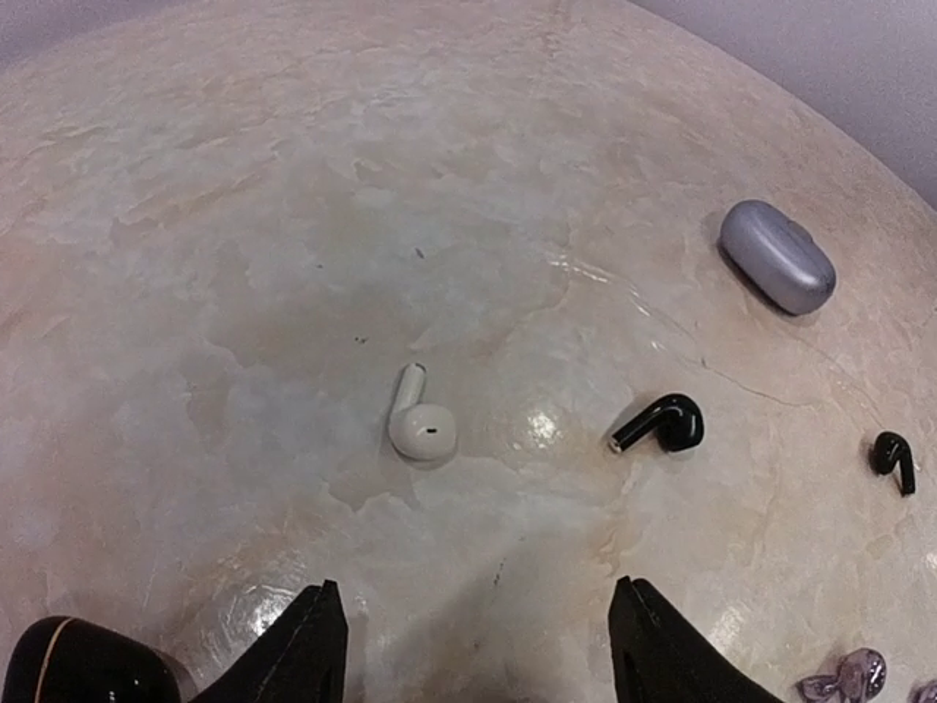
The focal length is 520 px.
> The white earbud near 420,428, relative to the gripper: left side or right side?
Left, as far as I can tell.
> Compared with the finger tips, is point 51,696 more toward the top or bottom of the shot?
Point 51,696 is closer to the bottom edge than the finger tips.
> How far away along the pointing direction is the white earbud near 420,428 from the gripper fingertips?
5.0 cm along the approach axis.
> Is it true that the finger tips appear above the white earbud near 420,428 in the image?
No.
